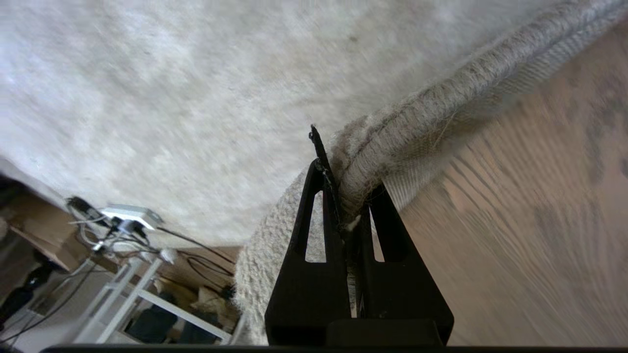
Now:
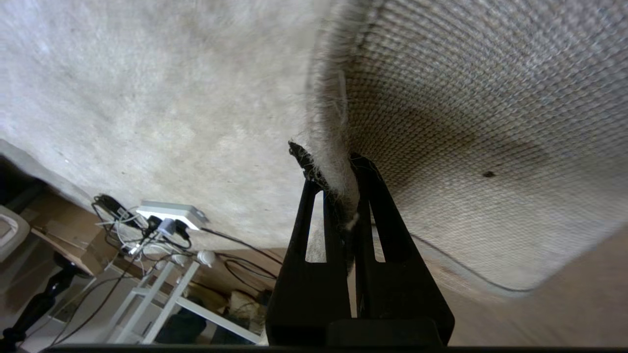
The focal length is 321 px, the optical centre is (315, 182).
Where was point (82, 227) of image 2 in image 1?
[57, 225]
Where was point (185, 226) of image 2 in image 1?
[142, 226]
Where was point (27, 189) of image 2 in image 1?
[6, 189]
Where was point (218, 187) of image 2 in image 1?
[163, 193]
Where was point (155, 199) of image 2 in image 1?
[118, 202]
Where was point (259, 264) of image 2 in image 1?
[215, 262]
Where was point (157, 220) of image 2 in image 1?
[119, 220]
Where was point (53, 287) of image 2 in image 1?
[31, 281]
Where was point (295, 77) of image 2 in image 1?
[189, 117]
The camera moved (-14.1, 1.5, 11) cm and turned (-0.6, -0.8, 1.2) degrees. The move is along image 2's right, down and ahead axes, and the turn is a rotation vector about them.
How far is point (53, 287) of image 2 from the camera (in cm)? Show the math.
Match in image 1: (31, 281)
Lens distortion: small
With the camera's turn undone = (31, 281) rotated by (0.6, 0.8, -1.2) degrees = (42, 282)
Parallax in x = 42 - 53 = -11 px
Pixels from centre = 42 - 315 = -273 px
Depth = (focal length * move right - pixels from centre * move ahead) / parallax = (321 * (-14.1) - (-273) * 11) / (-11) = (-4526.1 - (-3003)) / (-11) = -1523.1 / (-11) = 138.5 cm
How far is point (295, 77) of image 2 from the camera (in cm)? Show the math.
Match in image 1: (189, 117)
Lens distortion: small
With the camera's turn undone = (189, 117) rotated by (0.6, 0.8, -1.2) degrees = (193, 116)
Parallax in x = 193 - 295 = -102 px
Pixels from centre = 193 - 315 = -122 px
Depth = (focal length * move right - pixels from centre * move ahead) / parallax = (321 * (-14.1) - (-122) * 11) / (-102) = (-4526.1 - (-1342)) / (-102) = -3184.1 / (-102) = 31.2 cm
